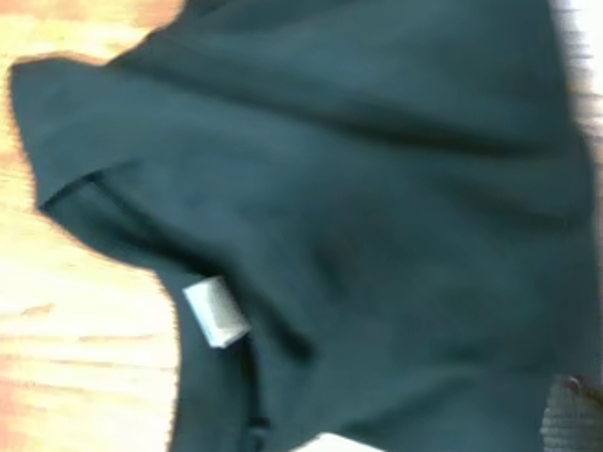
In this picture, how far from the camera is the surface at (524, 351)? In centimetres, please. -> 23.6 centimetres
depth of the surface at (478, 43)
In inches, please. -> 7.9 inches
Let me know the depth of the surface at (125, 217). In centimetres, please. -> 23.9 centimetres
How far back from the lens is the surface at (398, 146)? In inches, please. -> 8.2 inches
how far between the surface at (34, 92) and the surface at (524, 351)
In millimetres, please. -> 209 millimetres
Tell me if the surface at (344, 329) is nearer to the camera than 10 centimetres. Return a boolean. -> False
